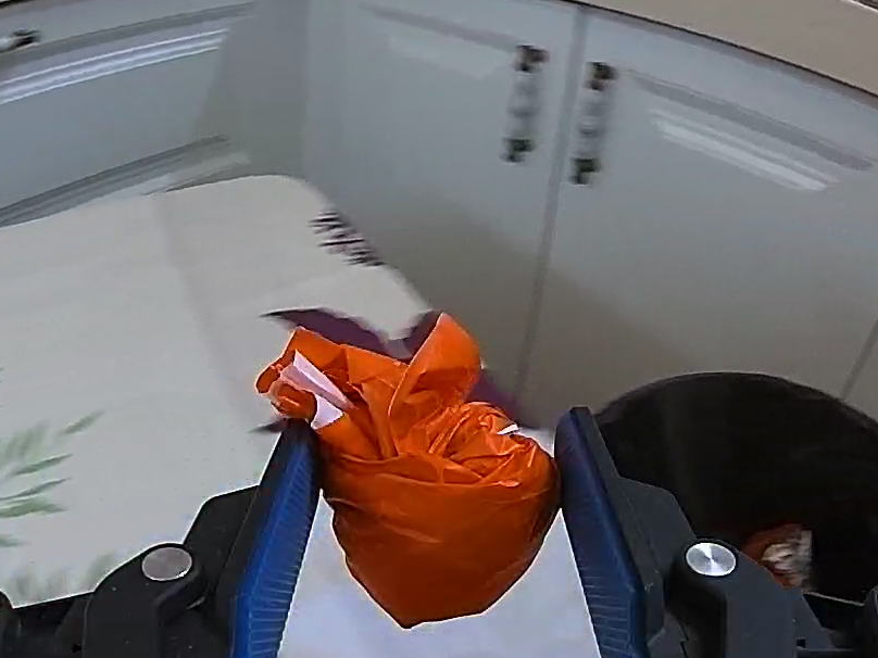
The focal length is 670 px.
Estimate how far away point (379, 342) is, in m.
0.31
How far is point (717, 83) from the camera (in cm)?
50.1
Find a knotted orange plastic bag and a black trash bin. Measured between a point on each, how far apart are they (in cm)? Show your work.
Knotted orange plastic bag: pixel (441, 498), depth ≈ 9.9 cm
Black trash bin: pixel (755, 454), depth ≈ 41.8 cm
Gap across the image ≈ 24.2 cm
Depth gap = 41.8 − 9.9 = 31.9 cm
Straight-line distance = √(gap across the image² + depth gap²) = √(24.2² + 31.9²) = 40.0 cm
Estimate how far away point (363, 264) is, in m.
0.37
